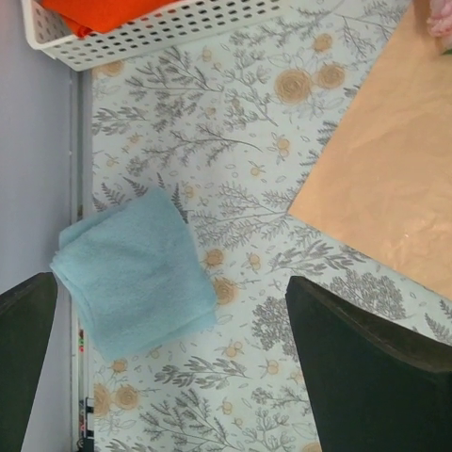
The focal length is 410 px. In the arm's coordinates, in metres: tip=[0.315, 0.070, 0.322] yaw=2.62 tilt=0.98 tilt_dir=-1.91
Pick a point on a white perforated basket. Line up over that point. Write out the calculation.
White perforated basket: at (192, 19)
Going straight down, the gripper lands at: (249, 271)
Error right in the image: about -0.052 m
Error up in the image: about 0.273 m
Image right, in the arm's axes = (cos(yaw), sin(yaw)) = (cos(2.62), sin(2.62)) = (-0.867, 0.498)
Image up, in the arm's axes = (-sin(yaw), cos(yaw)) = (-0.498, -0.867)
Move = error right * image right + error up * image up = -0.052 * (-0.867, 0.498) + 0.273 * (-0.498, -0.867) = (-0.091, -0.263) m
Target = tip + move = (0.315, 0.070) + (-0.091, -0.263) = (0.224, -0.193) m
Distance to move = sqrt((-0.091)^2 + (-0.263)^2) = 0.278 m
Lined up before the move (within 0.02 m)? 0.278 >= 0.02, so no
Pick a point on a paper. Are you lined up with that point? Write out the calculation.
Paper: at (439, 188)
Going straight down, the gripper lands at: (249, 271)
Error right in the image: about 0.190 m
Error up in the image: about 0.084 m
Image right, in the arm's axes = (cos(yaw), sin(yaw)) = (cos(2.62), sin(2.62)) = (-0.867, 0.498)
Image up, in the arm's axes = (-sin(yaw), cos(yaw)) = (-0.498, -0.867)
Move = error right * image right + error up * image up = 0.190 * (-0.867, 0.498) + 0.084 * (-0.498, -0.867) = (-0.207, 0.022) m
Target = tip + move = (0.315, 0.070) + (-0.207, 0.022) = (0.108, 0.092) m
Distance to move = sqrt((-0.207)^2 + 0.022^2) = 0.208 m
Lined up (within 0.02 m)? 0.208 >= 0.02, so no
